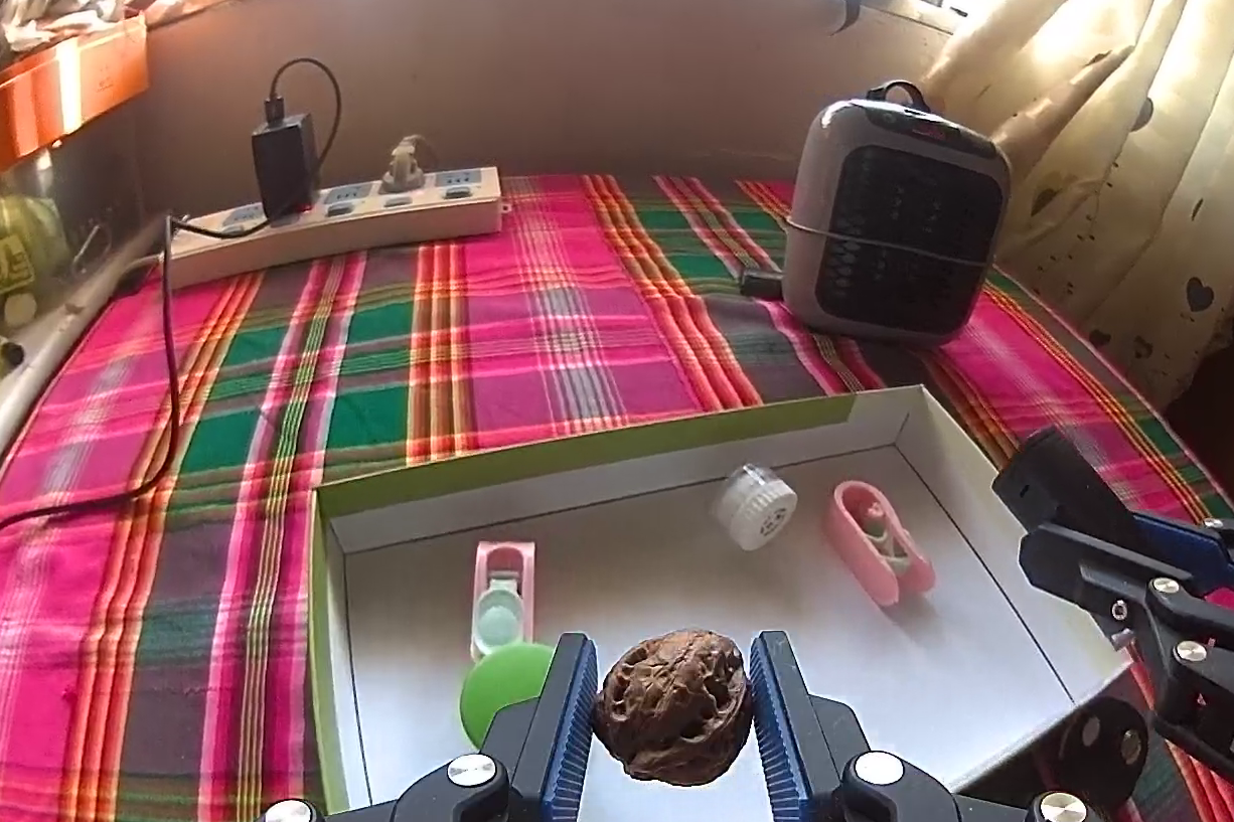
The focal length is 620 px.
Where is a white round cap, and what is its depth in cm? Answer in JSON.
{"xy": [752, 504], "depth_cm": 20.2}
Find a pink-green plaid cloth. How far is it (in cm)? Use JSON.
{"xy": [509, 352], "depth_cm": 28.5}
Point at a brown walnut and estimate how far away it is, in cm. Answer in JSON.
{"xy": [675, 706], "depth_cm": 9.9}
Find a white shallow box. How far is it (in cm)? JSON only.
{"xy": [972, 673], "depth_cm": 19.5}
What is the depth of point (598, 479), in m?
0.215
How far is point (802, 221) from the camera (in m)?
0.290
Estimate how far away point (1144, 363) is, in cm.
71.2
